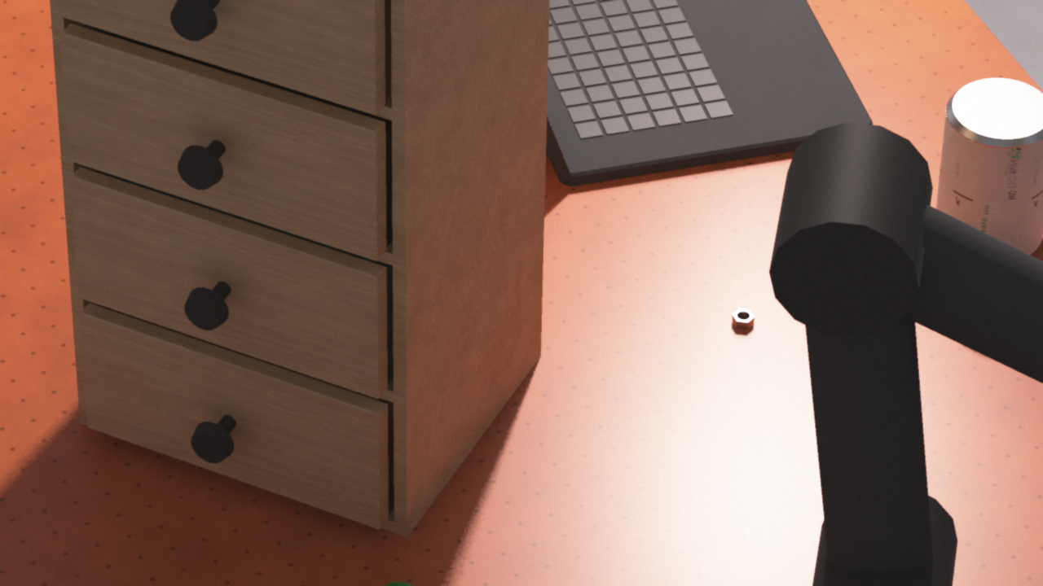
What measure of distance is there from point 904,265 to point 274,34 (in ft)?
1.442

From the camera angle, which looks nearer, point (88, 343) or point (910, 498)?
point (910, 498)

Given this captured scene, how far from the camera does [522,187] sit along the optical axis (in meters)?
2.630

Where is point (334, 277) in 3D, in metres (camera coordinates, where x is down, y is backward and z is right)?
(-0.009, -2.500, -0.112)

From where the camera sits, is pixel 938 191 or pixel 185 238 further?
pixel 938 191

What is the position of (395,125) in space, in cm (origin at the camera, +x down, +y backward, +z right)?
(-9.7, -241.9, -7.3)

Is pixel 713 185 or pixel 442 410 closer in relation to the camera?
pixel 442 410

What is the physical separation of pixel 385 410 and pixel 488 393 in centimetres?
13.9

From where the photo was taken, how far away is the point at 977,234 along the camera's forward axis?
221.6cm

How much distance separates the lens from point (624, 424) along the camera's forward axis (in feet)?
8.895

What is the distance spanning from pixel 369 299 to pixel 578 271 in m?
0.355

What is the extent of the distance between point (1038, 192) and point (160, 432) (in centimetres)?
61.4

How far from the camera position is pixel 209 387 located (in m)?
2.609

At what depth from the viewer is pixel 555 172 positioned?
9.543ft

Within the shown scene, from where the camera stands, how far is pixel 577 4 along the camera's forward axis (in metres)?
3.038

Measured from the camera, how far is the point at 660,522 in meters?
2.641

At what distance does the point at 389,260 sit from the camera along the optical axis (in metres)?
2.488
